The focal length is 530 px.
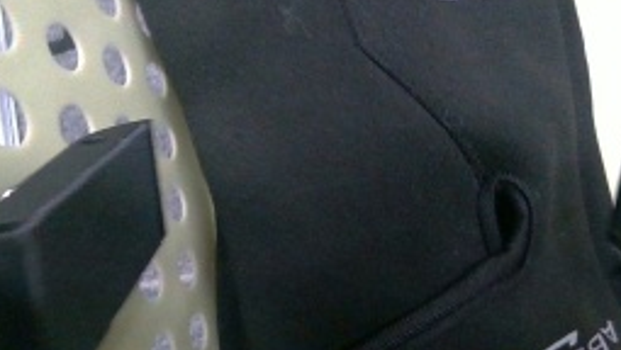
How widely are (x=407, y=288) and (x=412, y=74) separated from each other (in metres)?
0.040

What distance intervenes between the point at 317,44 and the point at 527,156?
4.5cm

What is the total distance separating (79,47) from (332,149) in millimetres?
52

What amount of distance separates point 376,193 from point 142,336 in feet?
0.156

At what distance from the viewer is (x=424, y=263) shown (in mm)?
97

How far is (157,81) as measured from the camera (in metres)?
0.124

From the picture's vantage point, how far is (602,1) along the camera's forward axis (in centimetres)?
12.6

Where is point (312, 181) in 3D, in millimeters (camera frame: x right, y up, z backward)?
(1, -1, -104)

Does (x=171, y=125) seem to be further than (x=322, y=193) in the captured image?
Yes

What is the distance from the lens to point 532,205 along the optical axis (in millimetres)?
96

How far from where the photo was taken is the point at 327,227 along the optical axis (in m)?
0.103

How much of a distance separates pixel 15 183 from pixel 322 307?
5.7cm

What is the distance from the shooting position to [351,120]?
0.100 meters

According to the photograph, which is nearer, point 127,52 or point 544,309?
point 544,309

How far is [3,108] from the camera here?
0.084 meters

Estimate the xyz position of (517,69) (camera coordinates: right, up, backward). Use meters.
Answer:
(0.041, 0.021, -0.100)

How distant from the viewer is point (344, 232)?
102mm

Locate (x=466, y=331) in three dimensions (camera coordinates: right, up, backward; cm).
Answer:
(2.9, -2.9, -9.5)

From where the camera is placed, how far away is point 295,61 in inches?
4.04

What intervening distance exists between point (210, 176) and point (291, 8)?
3.9cm
